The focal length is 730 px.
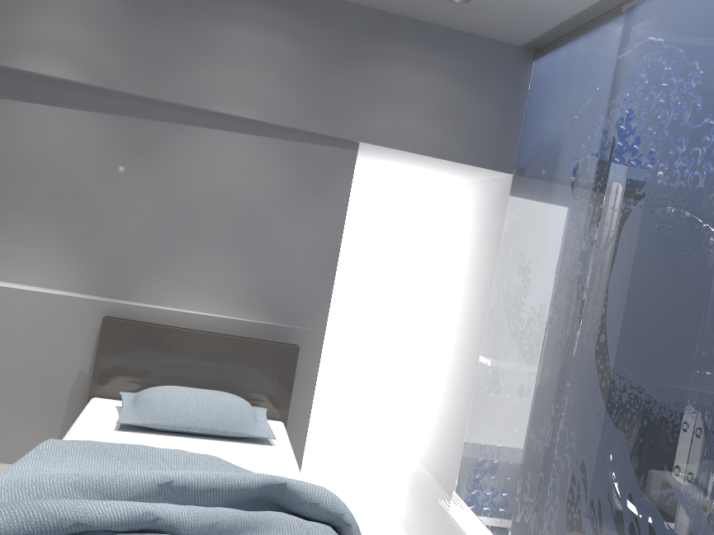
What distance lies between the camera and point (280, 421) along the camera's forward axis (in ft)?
12.7

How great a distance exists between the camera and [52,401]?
379 centimetres

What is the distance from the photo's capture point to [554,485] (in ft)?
10.5

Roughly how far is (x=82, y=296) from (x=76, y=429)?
3.05 feet

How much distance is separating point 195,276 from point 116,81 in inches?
43.8

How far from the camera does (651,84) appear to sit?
2.99m

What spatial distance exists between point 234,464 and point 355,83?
2233mm

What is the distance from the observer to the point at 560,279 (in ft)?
11.6

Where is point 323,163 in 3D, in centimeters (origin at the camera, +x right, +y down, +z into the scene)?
(-19, -59, 414)

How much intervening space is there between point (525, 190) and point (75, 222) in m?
2.47

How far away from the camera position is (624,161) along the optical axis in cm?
310

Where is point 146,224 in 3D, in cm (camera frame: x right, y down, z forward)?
(-114, -23, 398)

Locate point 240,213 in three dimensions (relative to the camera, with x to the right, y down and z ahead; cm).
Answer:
(-65, -30, 407)

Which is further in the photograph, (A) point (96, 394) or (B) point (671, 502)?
(A) point (96, 394)

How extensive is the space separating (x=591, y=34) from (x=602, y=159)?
78 cm

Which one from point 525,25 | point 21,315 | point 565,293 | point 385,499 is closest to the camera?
point 565,293

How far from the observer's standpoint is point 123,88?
3.85 metres

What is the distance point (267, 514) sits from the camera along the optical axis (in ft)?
7.59

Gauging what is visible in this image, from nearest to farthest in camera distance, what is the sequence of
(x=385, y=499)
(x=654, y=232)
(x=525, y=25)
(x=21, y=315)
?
(x=654, y=232) → (x=21, y=315) → (x=525, y=25) → (x=385, y=499)

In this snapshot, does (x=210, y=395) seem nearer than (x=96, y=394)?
Yes

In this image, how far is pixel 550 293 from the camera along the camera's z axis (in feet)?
11.9

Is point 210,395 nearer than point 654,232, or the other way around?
point 654,232

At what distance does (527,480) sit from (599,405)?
73cm
